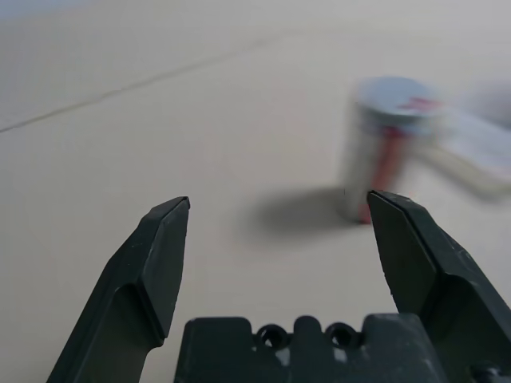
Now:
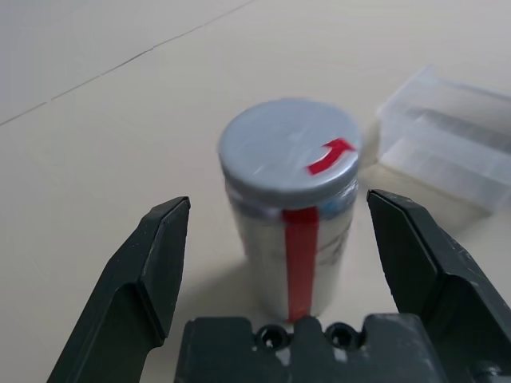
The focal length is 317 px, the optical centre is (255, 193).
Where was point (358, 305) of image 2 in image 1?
hidden
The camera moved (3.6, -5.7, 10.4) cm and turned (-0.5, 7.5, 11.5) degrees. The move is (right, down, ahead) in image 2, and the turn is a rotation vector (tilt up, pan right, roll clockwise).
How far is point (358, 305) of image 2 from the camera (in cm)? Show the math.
Same point in image 1: hidden, so can't triangulate
Depth by eye ≈ 20.1 cm
